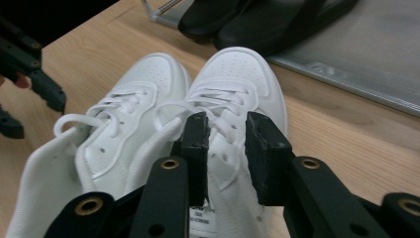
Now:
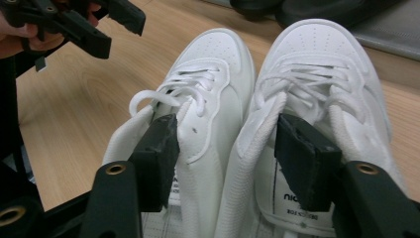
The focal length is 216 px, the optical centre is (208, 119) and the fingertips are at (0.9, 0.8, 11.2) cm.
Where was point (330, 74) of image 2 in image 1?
[229, 99]
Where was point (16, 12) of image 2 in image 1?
out of view
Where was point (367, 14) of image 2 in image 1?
[284, 43]
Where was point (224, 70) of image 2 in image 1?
[151, 93]
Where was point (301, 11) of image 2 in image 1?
[234, 37]
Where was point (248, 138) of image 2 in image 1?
[135, 157]
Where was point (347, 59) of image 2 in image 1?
[250, 85]
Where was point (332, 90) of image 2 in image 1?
[222, 114]
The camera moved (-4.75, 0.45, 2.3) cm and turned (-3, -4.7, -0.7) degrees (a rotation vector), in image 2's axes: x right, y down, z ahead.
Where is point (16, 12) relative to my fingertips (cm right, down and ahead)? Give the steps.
In image 1: out of view, so can't triangulate
Estimated depth: about 15.9 cm
Right of the camera: about -14.3 cm
Down from the camera: about -7.9 cm
Offset = (right, down, depth) - fingertips = (-14.3, -7.9, 15.9) - (0.9, 0.8, 11.2) = (-15.2, -8.7, 4.7) cm
Is that point where the fingertips would close? no
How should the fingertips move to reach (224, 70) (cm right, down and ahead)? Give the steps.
In image 1: (151, 93)
Lens distortion: small
Corrected for the turn = (151, 93) rotated by (3, 4.7, 0.7) degrees = (170, 81)
Disparity in x = 170 - 224 = -54 px
Pixels from centre = 170 - 208 = -38 px
Depth = (focal length * move right - pixels from centre * move ahead) / disparity = (216 * (-4.75) - (-38) * 2.3) / (-54) = (-1026 - (-87.4)) / (-54) = -938.6 / (-54) = 17.4 cm
Right of the camera = (x - centre x) * depth / focal length = (224 - 208) * 17.4 / 216 = 1.3 cm
Down from the camera = (y - centre y) * depth / focal length = (70 - 119) * 17.4 / 216 = -3.9 cm
Offset = (right, down, depth) - fingertips = (1.3, -3.9, 17.4) - (0.9, 0.8, 11.2) = (0.4, -4.7, 6.2) cm
Is that point where the fingertips would close? no
